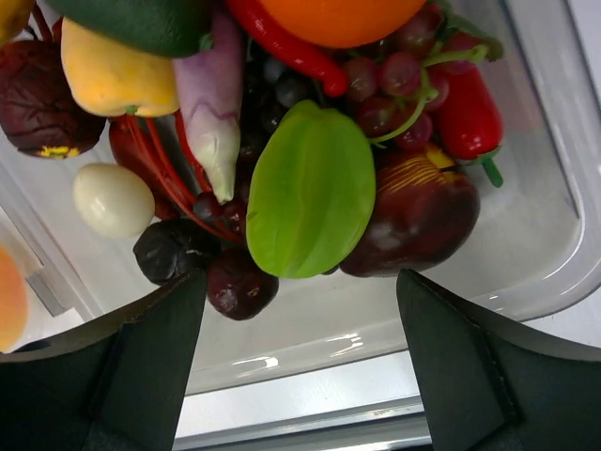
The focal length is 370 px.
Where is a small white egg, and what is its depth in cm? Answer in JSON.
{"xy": [113, 199], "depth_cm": 24.0}
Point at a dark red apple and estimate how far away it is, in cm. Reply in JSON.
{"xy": [413, 221], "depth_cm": 17.7}
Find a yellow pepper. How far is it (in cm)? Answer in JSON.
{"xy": [117, 75], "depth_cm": 17.8}
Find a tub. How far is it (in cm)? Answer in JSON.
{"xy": [531, 235], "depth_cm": 21.0}
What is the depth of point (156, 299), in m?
0.108
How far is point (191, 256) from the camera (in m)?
0.261
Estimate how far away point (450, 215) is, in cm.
17.9
